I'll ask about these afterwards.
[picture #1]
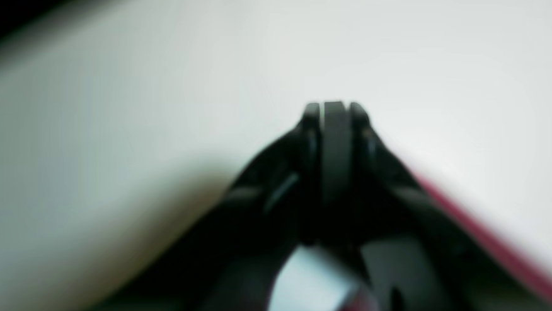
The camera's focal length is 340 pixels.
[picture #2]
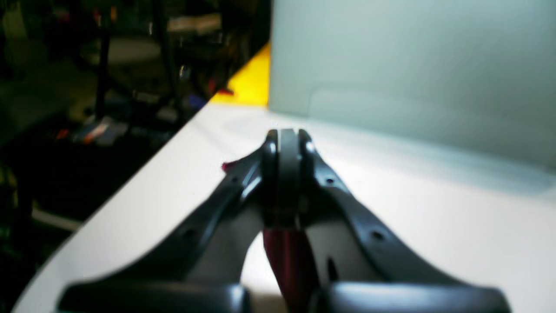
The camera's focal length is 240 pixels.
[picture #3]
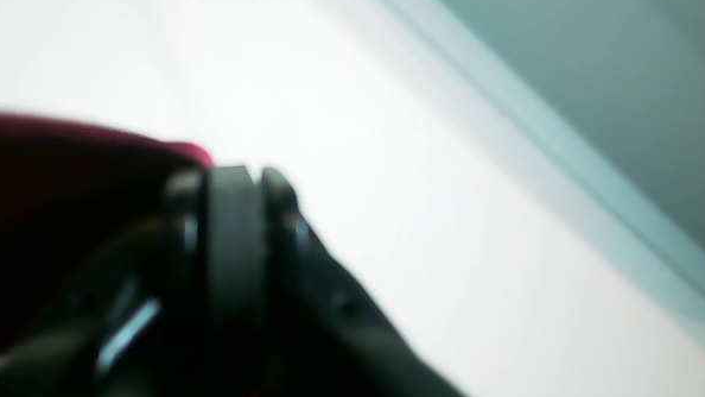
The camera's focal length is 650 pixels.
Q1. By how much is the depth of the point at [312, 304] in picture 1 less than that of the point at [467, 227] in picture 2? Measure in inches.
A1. 8.4 inches.

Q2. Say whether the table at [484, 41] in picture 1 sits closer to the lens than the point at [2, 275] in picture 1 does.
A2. No.

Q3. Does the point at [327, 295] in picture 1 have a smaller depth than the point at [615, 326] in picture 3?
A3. Yes.

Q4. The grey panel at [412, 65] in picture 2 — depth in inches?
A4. 17.3 inches.

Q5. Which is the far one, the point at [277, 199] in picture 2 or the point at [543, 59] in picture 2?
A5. The point at [543, 59] in picture 2.

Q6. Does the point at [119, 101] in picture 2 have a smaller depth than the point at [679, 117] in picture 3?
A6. No.

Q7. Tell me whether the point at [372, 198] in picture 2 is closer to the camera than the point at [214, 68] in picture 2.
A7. Yes.

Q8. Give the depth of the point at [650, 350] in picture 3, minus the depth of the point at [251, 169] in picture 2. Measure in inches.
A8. 15.8 inches.

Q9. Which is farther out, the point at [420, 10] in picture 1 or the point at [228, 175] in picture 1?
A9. The point at [420, 10] in picture 1.

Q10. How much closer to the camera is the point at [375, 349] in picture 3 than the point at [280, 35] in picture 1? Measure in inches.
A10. 4.8 inches.

